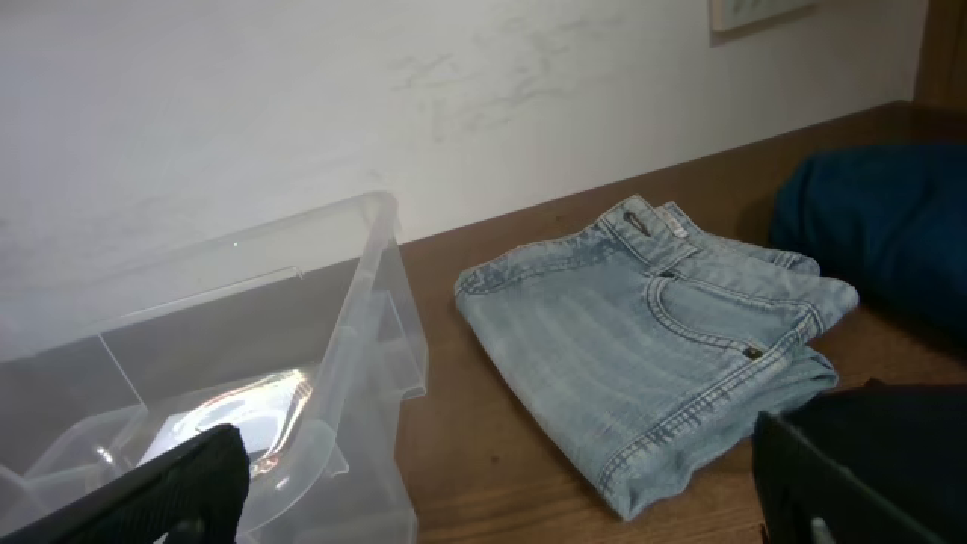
Which side of the image, left or right, is nearer to the jeans @ [645, 319]? right
If I pad the canvas so the container @ [250, 331] ends up centred, which side needs the extra padding, right or left? left
